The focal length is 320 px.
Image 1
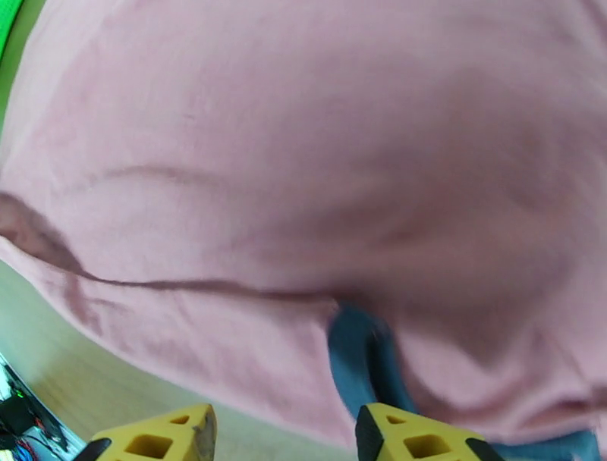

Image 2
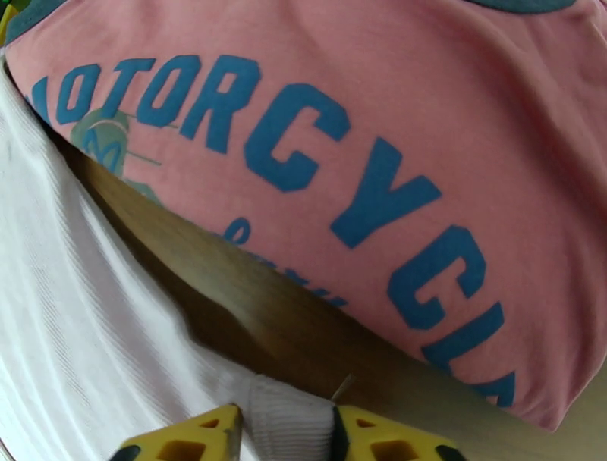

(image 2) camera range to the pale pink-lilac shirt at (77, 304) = 4.2 inches.
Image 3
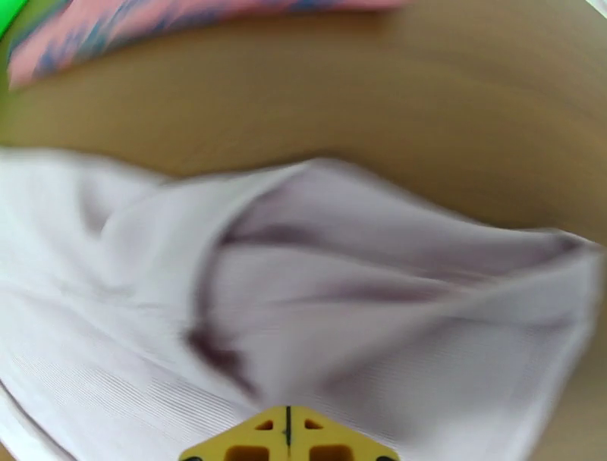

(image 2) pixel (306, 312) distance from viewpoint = 3.9 inches.
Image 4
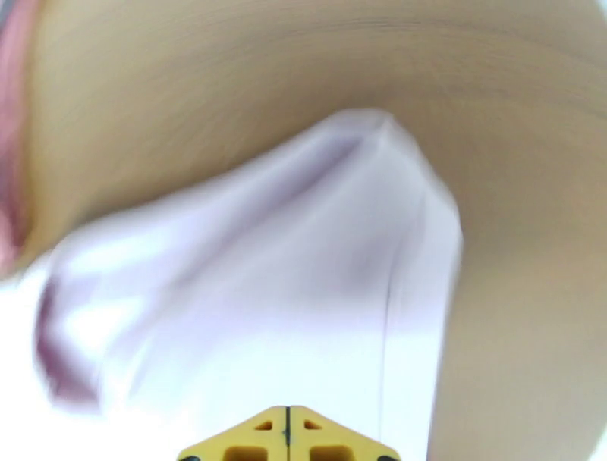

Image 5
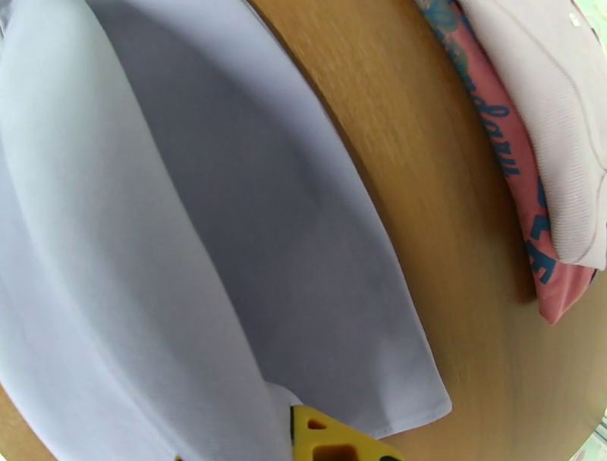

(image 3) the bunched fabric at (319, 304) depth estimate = 5.0 inches.
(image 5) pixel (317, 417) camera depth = 3.1 inches.
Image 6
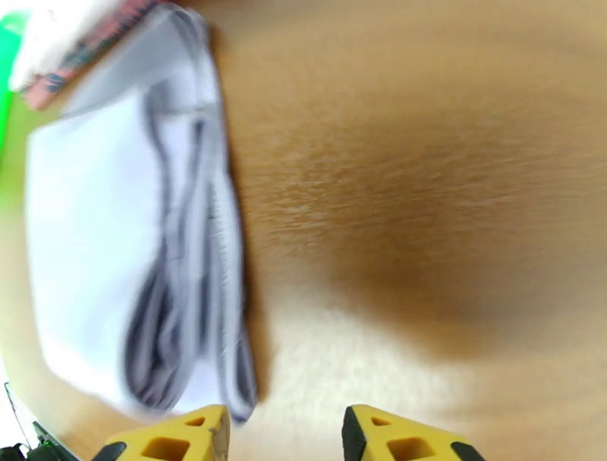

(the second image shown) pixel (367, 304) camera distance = 3.3 inches.
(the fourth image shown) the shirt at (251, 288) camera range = 4.9 inches.
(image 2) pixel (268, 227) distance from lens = 3.3 inches.
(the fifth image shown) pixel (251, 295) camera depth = 5.3 inches.
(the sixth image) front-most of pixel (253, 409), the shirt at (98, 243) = Pixel (253, 409).
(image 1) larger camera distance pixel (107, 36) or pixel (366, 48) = Pixel (107, 36).
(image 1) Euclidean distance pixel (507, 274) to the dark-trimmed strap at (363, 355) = 2.6 inches.
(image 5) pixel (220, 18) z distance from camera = 4.2 inches.
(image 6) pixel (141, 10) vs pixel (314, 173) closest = Pixel (314, 173).
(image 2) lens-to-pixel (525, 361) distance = 2.9 inches.
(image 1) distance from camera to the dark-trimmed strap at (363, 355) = 4.6 inches.
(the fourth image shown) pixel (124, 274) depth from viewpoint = 4.9 inches.
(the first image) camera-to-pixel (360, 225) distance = 4.7 inches.
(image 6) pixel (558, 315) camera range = 4.0 inches.
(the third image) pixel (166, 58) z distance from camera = 5.7 inches.
